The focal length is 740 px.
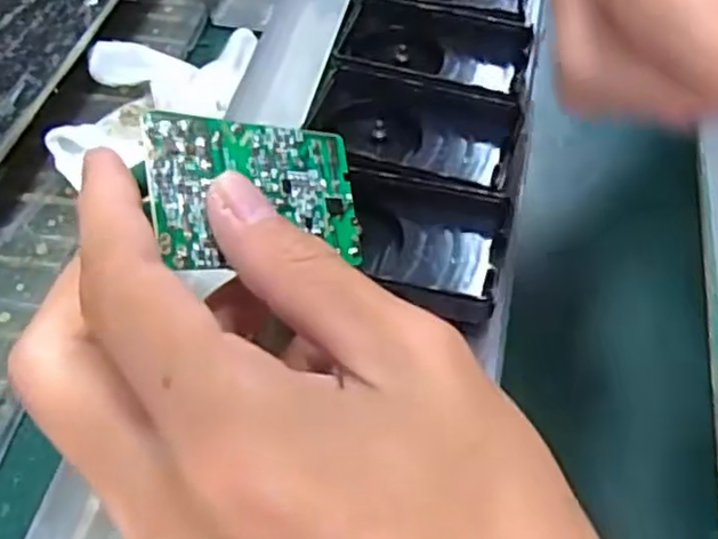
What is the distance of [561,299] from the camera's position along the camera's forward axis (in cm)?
29.5

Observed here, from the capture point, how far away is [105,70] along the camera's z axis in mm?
337

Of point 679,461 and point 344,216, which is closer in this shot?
point 344,216

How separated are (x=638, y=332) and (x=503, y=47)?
123mm

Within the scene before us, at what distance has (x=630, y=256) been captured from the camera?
288 millimetres

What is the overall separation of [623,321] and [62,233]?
229mm

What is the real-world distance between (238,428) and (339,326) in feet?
0.131

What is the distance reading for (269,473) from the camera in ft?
0.372

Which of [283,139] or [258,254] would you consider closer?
[258,254]

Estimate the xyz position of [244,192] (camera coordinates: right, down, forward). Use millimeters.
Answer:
(-26, -18, 168)

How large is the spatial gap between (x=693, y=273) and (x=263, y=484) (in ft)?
0.721

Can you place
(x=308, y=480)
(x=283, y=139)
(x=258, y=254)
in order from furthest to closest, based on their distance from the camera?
1. (x=283, y=139)
2. (x=258, y=254)
3. (x=308, y=480)

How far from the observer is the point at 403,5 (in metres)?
0.297

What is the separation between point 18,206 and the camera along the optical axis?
0.314m

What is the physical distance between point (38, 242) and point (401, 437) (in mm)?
226

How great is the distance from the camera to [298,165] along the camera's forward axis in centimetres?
19.4

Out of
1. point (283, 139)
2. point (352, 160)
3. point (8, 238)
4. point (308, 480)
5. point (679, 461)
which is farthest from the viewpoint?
point (8, 238)

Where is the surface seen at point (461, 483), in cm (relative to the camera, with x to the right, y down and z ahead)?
(1.8, 3.7, 13.0)

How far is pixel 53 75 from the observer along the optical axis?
1.030 ft

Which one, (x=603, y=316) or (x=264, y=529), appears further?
(x=603, y=316)

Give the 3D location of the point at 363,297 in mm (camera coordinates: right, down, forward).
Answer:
(1, 6, 153)

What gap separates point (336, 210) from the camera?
201mm

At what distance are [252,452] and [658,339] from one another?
0.695 ft
